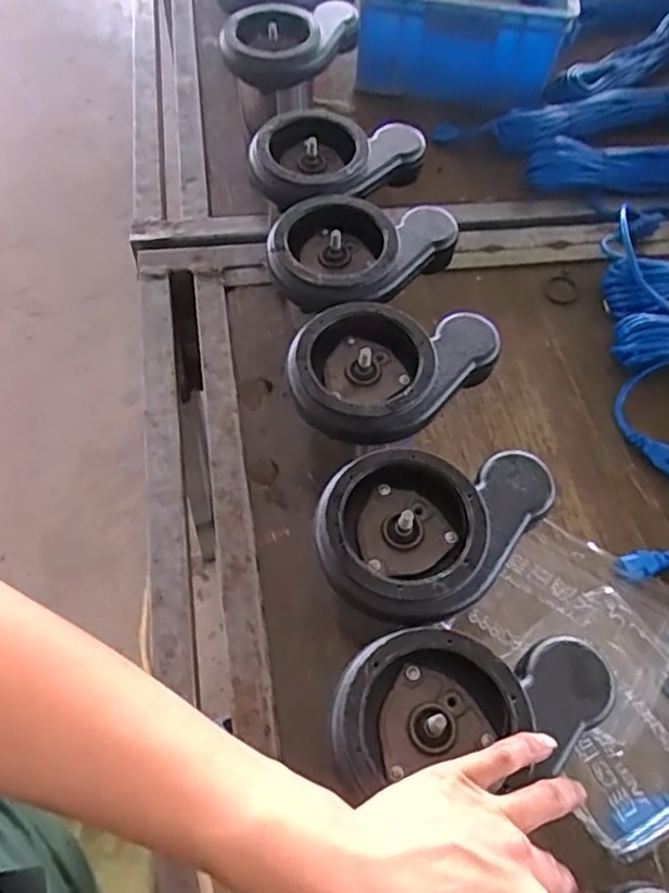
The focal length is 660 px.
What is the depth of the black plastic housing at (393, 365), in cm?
52.8
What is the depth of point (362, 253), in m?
0.575
